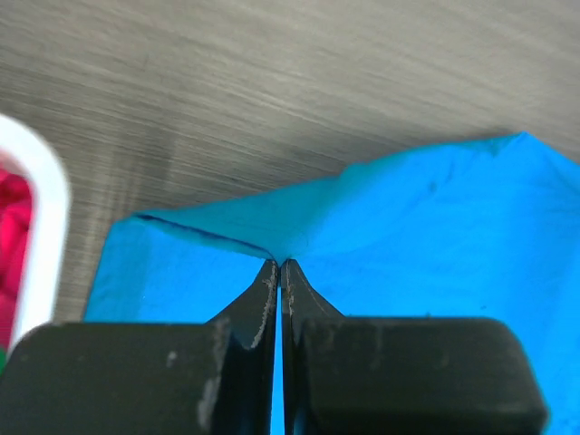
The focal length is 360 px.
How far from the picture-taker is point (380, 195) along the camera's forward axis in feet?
0.971

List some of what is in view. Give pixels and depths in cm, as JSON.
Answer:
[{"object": "blue cloth", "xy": [426, 236], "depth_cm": 31.9}]

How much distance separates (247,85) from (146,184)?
0.352ft

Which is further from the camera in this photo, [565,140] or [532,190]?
[565,140]

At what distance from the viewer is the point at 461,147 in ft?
1.036

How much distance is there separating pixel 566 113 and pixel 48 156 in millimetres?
446

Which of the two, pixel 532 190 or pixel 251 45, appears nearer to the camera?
pixel 251 45

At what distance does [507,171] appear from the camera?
1.072 feet

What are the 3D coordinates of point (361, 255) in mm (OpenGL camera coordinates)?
(60, -30, -305)

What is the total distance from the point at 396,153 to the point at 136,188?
8.38 inches

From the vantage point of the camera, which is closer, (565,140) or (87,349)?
(87,349)

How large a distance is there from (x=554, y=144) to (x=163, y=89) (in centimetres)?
37.7

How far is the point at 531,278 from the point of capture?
0.360 meters

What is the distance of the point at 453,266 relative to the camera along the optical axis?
1.088 ft

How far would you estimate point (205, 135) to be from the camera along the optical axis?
26.9 cm

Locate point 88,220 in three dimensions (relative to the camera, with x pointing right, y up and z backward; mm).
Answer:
(-147, -1, -256)

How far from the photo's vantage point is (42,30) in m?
0.233

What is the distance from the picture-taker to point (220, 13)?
0.854ft
